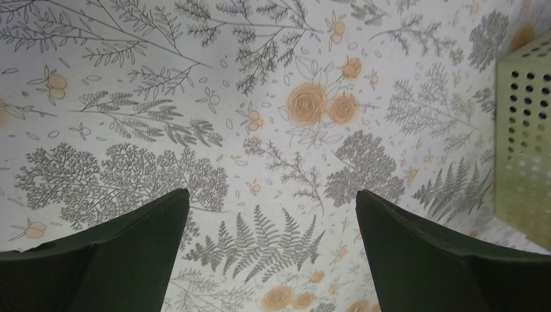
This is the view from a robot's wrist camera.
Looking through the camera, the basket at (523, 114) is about 0.32 m away.
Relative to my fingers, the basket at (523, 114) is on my right.
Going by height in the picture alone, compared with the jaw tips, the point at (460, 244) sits lower.
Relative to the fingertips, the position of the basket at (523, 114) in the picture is higher.
